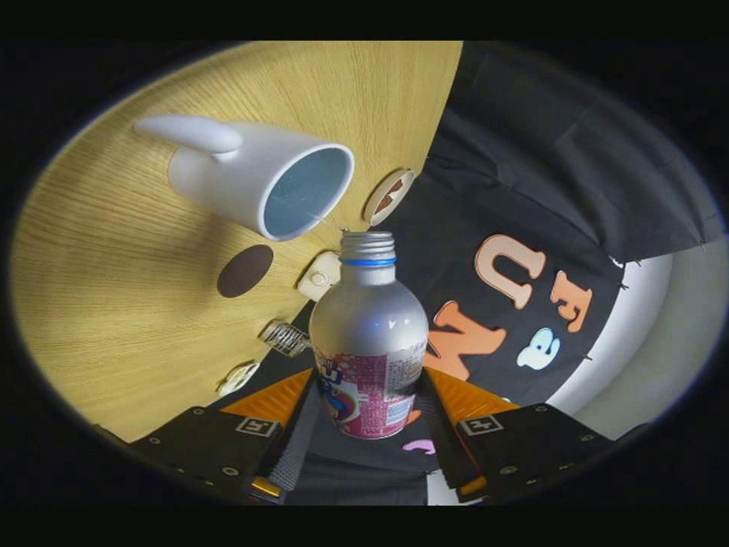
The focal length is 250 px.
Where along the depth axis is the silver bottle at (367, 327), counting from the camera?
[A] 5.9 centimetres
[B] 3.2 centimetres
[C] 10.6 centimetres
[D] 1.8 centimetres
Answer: [C]
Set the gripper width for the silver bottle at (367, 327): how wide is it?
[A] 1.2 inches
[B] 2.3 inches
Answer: [B]
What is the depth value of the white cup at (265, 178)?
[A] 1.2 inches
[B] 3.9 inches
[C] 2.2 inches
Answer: [B]
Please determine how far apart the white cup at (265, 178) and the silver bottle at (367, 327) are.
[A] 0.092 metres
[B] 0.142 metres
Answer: [A]
